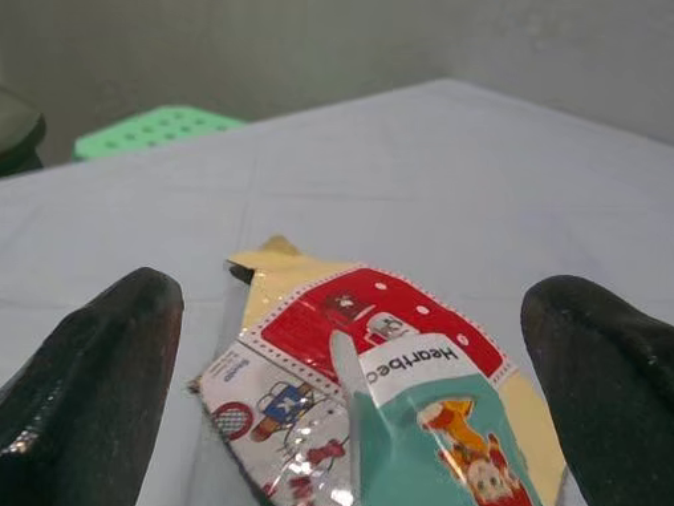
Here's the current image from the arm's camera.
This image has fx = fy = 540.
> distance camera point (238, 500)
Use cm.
16.3 centimetres
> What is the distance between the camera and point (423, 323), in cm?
21.5 centimetres
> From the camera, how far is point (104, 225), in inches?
10.9 inches
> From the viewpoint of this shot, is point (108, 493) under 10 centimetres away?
yes
